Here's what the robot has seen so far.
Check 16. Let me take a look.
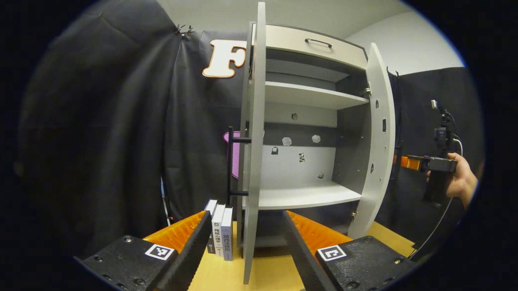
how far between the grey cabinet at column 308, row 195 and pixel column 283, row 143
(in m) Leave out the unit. 0.299
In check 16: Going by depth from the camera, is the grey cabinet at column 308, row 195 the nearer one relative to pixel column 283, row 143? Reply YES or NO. YES
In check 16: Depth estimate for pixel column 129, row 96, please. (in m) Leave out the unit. 0.411
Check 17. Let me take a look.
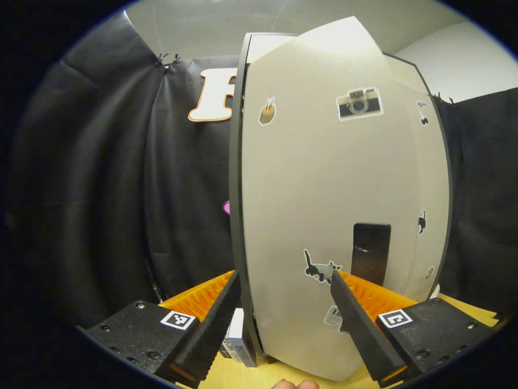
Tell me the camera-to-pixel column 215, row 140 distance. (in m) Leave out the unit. 0.633
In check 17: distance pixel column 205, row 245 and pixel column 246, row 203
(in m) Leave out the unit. 0.436
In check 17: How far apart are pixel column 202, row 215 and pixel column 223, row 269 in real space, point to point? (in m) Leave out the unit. 0.232
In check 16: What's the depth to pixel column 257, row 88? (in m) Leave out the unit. 0.200
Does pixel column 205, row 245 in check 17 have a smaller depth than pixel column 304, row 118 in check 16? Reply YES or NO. YES
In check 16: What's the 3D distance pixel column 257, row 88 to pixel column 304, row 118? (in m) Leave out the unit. 0.601
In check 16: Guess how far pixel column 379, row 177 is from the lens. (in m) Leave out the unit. 0.427
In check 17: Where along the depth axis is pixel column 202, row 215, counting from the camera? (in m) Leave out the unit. 0.636
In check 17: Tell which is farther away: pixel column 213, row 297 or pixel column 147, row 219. pixel column 147, row 219
